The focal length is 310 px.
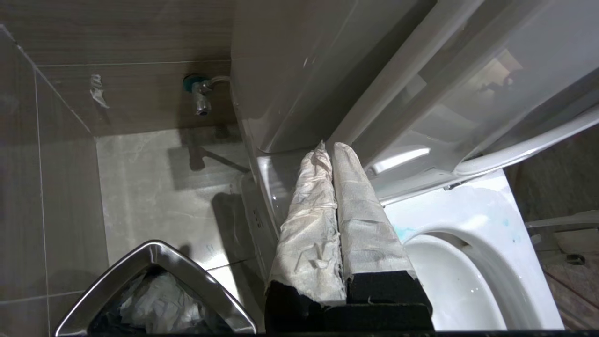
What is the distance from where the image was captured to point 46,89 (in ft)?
1.784

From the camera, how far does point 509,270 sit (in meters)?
0.455

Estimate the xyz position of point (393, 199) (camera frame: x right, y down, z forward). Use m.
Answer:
(0.119, 0.034, 0.380)

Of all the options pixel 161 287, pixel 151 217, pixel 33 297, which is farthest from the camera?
pixel 151 217

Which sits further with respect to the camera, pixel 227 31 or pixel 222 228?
pixel 222 228

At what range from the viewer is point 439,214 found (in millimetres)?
408

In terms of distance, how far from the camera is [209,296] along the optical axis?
1.450 feet

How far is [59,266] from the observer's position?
0.458 metres

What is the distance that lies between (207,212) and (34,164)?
14.86 inches

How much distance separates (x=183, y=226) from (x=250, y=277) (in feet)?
0.686

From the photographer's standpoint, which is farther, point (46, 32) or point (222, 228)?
point (222, 228)

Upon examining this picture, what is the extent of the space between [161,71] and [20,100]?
21.6cm

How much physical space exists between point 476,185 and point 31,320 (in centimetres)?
61.2

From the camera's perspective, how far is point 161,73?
582 millimetres

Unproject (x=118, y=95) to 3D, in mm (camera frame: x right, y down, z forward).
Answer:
(-358, -152, 598)

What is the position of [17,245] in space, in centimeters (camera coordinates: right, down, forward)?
(-34.4, 9.0, 36.8)

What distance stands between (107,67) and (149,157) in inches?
11.43

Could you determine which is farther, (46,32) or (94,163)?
(94,163)

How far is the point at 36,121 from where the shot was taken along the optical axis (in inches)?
19.44

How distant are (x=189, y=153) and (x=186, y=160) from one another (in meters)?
0.022

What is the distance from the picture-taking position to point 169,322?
488 mm

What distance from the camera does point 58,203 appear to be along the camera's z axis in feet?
1.654

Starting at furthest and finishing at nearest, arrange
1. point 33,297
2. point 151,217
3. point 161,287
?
1. point 151,217
2. point 161,287
3. point 33,297
